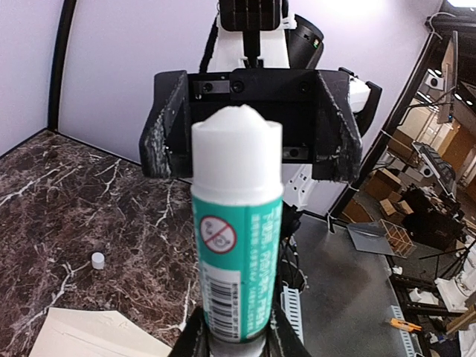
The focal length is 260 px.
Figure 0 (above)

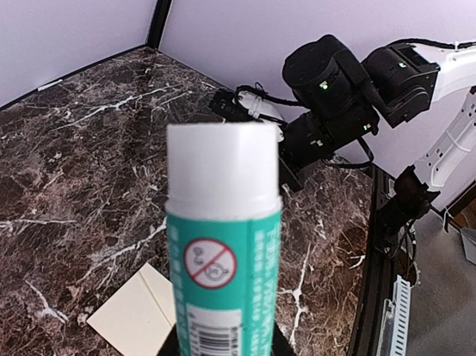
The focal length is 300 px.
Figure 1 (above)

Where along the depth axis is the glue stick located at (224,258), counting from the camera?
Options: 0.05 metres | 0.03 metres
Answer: 0.05 metres
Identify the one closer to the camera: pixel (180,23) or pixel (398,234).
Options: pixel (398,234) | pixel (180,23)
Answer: pixel (398,234)
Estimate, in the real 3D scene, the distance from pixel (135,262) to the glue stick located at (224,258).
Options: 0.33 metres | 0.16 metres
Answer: 0.33 metres
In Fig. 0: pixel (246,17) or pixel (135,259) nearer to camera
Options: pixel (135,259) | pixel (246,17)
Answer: pixel (246,17)
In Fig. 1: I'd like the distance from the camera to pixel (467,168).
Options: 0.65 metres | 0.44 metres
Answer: 0.65 metres
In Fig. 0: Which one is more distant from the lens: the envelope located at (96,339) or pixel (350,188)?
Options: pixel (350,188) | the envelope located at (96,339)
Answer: pixel (350,188)
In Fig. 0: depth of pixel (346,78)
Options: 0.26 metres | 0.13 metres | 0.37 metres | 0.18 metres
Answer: 0.13 metres
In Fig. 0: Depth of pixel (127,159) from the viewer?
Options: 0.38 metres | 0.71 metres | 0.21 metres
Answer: 0.71 metres
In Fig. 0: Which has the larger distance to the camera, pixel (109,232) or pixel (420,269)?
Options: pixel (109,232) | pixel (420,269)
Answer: pixel (420,269)
